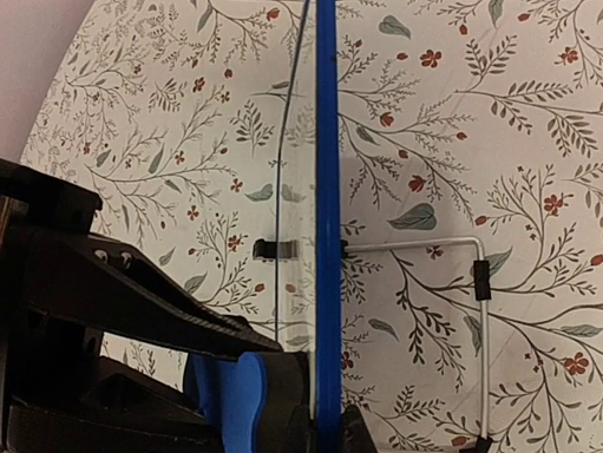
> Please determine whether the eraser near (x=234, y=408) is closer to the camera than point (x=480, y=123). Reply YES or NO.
YES
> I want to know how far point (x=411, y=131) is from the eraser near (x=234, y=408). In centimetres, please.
23.4 cm
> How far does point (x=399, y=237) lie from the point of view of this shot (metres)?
0.276 m
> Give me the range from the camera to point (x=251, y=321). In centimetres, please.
32.4 cm
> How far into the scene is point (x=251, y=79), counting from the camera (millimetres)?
360 mm
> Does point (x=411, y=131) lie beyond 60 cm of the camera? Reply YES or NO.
NO
